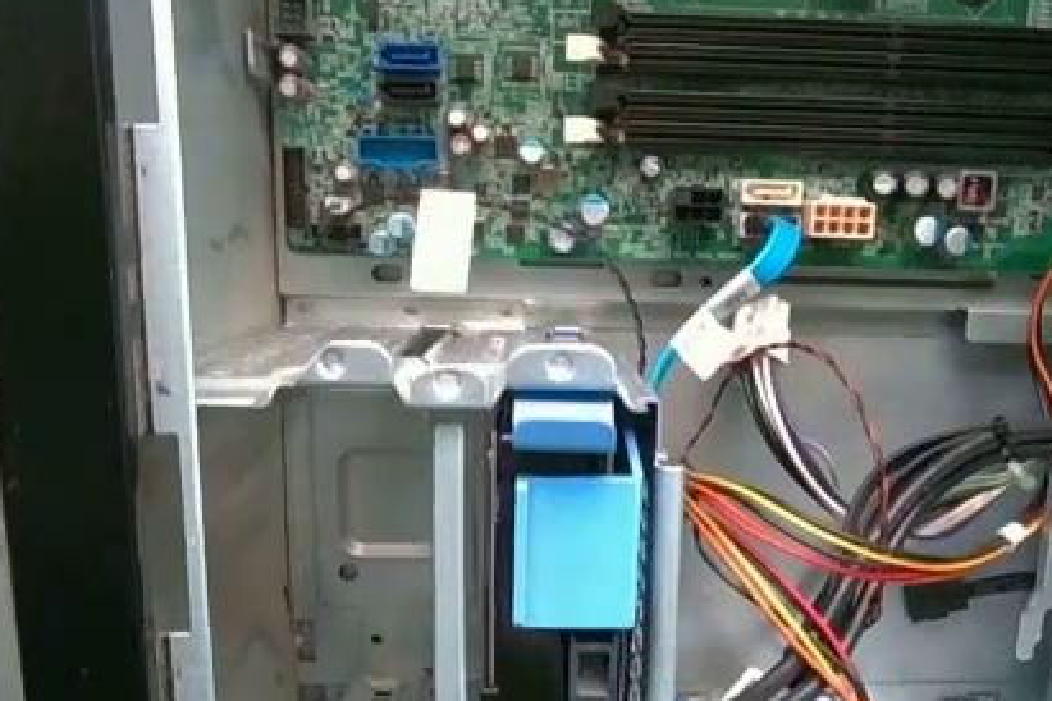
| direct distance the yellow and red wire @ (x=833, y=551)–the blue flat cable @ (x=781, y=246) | 7.7cm. |
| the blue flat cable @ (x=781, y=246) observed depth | 25.1cm. |
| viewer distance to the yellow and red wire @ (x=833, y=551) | 25.3cm. |
